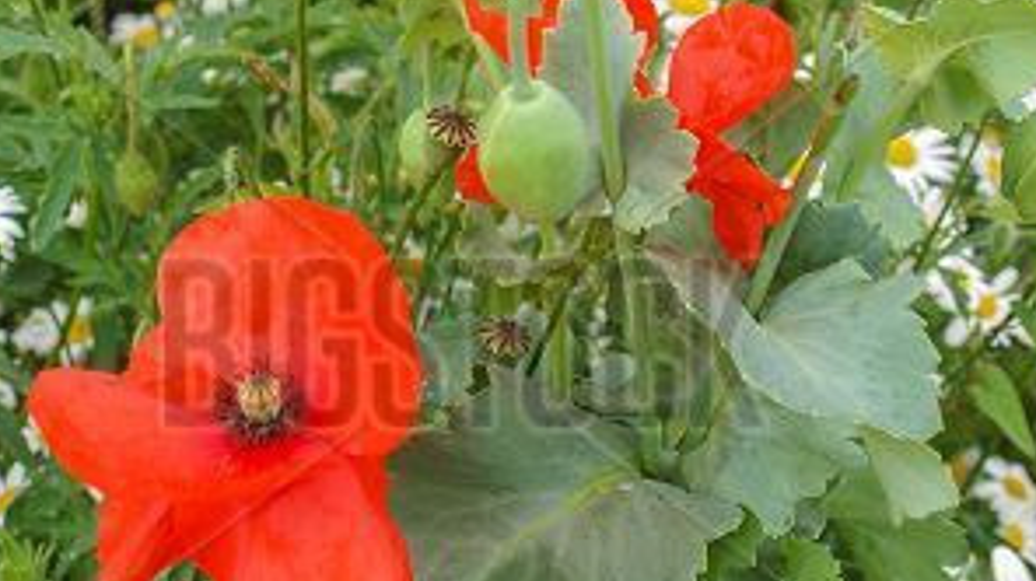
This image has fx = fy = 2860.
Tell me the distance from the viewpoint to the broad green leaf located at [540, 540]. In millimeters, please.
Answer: 456mm
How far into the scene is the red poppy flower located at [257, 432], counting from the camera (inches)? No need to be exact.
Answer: 17in
